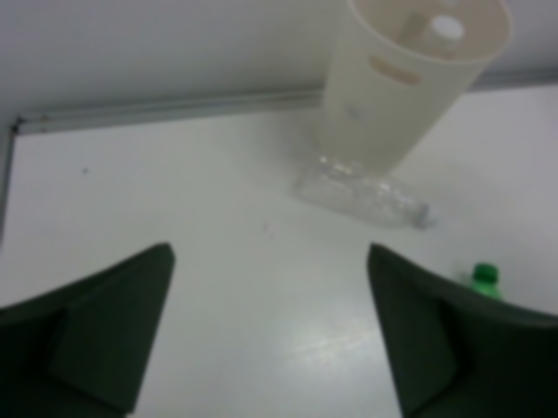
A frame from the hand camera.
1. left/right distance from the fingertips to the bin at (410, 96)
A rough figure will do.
Right 152 millimeters.
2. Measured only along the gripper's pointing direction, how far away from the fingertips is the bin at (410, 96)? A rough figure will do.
About 258 millimeters.
